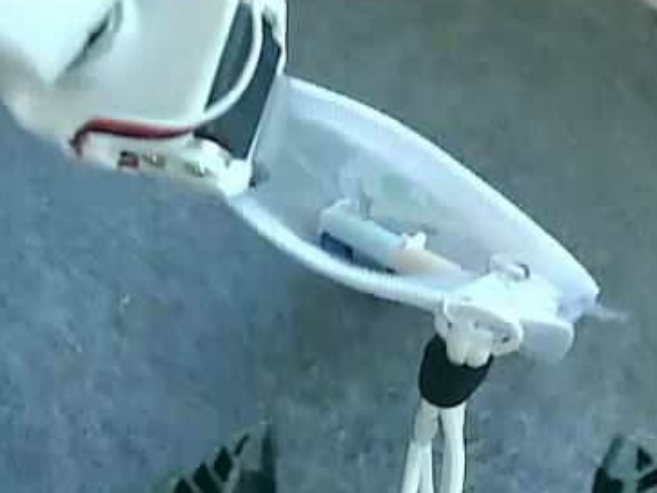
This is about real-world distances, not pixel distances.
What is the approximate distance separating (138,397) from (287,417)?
0.072m

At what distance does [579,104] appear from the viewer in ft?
1.646

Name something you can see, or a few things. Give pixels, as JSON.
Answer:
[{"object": "zipper slider", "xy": [507, 296]}]

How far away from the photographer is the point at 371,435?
0.381 m

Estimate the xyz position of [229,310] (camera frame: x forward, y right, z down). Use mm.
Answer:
(417, -51, 33)

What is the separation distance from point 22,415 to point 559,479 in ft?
0.828

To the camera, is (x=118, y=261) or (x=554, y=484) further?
(x=118, y=261)

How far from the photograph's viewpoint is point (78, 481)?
0.365 meters

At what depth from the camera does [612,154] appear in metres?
0.481

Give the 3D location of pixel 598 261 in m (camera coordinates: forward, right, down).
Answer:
(0.440, 0.145, 0.008)

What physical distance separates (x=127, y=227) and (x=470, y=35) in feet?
0.826

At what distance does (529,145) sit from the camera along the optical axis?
483 millimetres

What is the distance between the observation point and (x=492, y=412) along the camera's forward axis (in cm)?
39.0

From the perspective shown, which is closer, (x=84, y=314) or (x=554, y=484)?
(x=554, y=484)

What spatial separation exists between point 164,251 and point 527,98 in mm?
238

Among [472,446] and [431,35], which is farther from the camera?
[431,35]

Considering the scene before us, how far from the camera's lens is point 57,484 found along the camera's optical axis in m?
0.365

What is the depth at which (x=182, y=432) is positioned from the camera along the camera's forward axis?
38.0cm
